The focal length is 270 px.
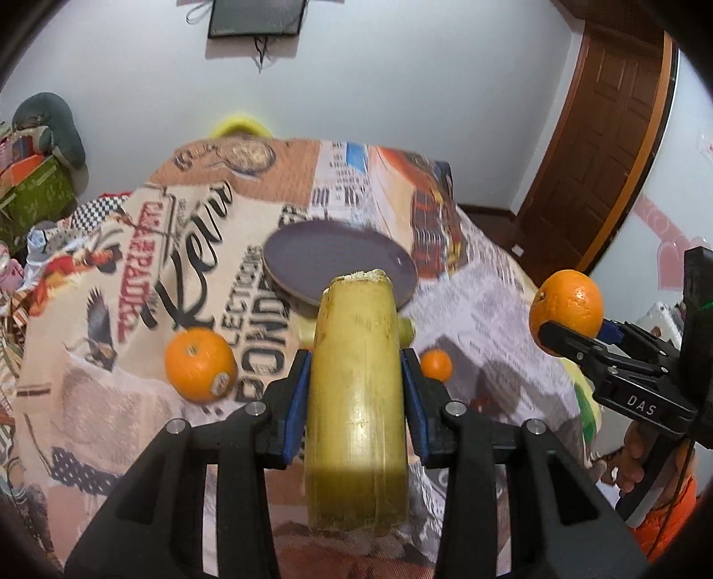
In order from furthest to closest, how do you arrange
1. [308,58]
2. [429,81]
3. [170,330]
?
[429,81], [308,58], [170,330]

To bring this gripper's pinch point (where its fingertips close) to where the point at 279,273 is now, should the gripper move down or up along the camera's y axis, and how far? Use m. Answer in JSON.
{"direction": "up", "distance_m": 0.050}

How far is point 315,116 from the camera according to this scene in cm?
113.3

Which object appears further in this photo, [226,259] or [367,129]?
[367,129]

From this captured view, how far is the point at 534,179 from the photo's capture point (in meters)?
1.730

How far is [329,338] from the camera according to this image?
0.103 metres

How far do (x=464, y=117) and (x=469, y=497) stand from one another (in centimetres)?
178.8

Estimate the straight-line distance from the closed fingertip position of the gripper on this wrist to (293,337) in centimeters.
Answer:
14.2

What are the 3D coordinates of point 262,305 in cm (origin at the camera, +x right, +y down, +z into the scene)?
(-10.0, 1.9, 27.6)

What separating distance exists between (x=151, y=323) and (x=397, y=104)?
1.454 m

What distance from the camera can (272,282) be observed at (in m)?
0.301

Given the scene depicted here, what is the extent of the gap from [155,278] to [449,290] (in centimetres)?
37.6

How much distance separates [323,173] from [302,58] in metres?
0.894

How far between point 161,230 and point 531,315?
443 millimetres

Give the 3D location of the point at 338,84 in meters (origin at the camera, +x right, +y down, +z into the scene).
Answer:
(-0.089, -0.960, 1.042)

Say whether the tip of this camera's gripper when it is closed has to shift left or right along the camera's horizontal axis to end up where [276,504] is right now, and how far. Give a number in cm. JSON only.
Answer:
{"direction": "left", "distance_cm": 5.5}

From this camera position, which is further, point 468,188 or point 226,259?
point 468,188

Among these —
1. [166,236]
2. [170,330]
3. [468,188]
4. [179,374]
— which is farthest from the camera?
[468,188]

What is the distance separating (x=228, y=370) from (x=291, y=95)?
1275mm

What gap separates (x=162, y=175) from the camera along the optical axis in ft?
1.263

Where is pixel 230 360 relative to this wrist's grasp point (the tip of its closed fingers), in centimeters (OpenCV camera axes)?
(-10.3, 2.5, 7.0)

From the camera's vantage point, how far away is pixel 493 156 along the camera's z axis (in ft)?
5.266

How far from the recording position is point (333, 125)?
1.200 metres

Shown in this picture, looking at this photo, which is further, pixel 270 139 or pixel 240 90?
pixel 240 90

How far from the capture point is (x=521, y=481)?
0.049m

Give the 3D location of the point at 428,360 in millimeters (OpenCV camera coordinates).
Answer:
(68, 70, 246)

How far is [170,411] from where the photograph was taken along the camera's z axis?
0.168 m
